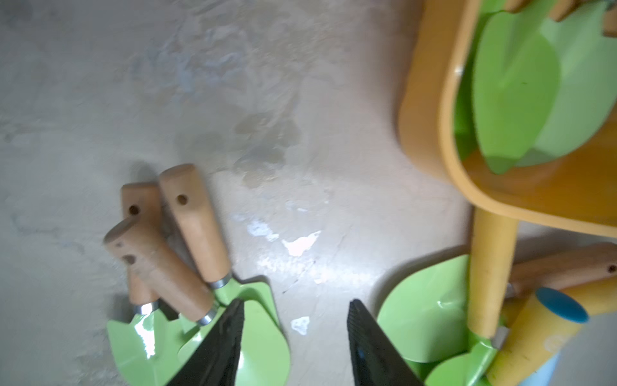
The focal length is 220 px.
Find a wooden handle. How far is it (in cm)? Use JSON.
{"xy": [183, 187], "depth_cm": 12.8}
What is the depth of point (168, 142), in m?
0.16
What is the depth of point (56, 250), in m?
0.17
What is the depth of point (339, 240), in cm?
17.7
